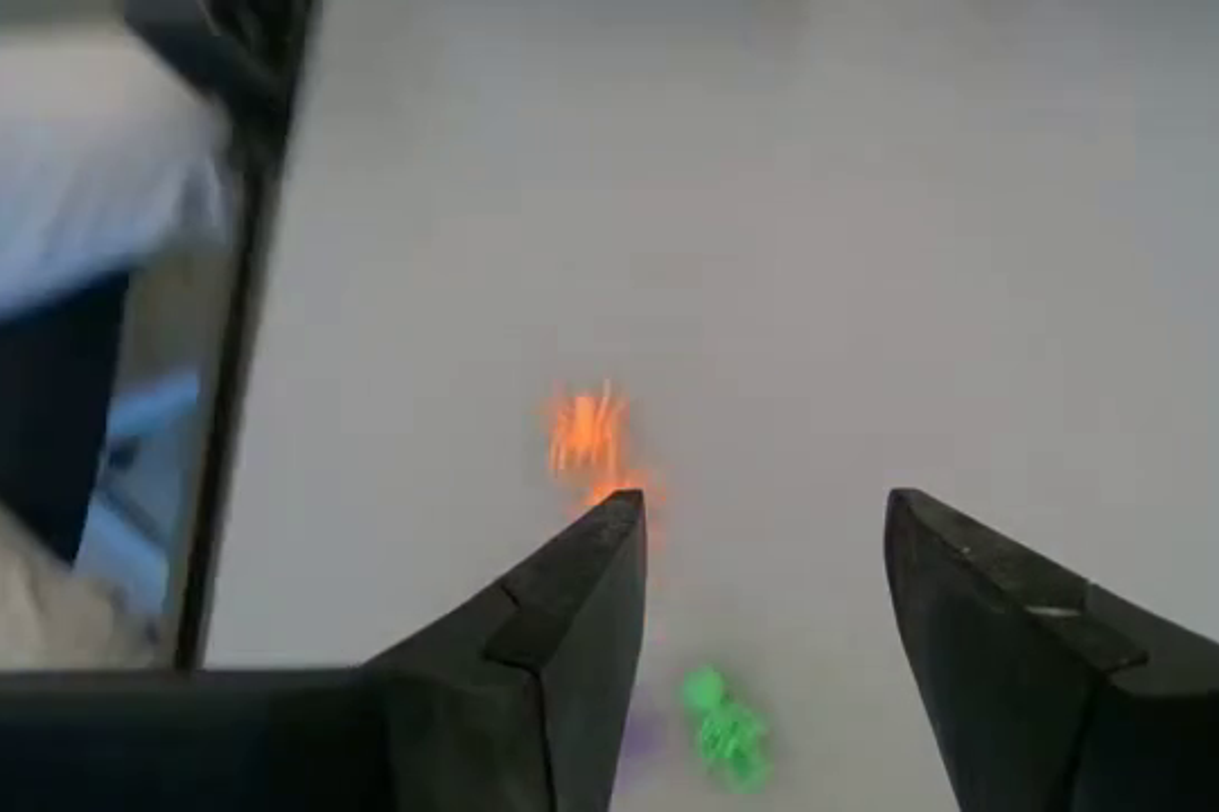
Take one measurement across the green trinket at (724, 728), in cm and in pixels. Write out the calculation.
Actual size ≈ 2.2 cm
Opposite edges: (691, 737), (763, 719)
Apparent size = √((763 − 691)² + (737 − 719)²) = 74 px
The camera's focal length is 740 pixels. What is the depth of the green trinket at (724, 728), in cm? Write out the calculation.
Depth = focal length × actual size ÷ apparent size = 740 × 2.2 ÷ 74 = 22.0 cm
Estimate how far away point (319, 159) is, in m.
0.27
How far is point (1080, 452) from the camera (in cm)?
23.4
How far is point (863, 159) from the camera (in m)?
0.26
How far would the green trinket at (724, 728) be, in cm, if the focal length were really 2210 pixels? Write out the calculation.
Depth = focal length × actual size ÷ apparent size = 2210 × 2.2 ÷ 74 = 65.7 cm
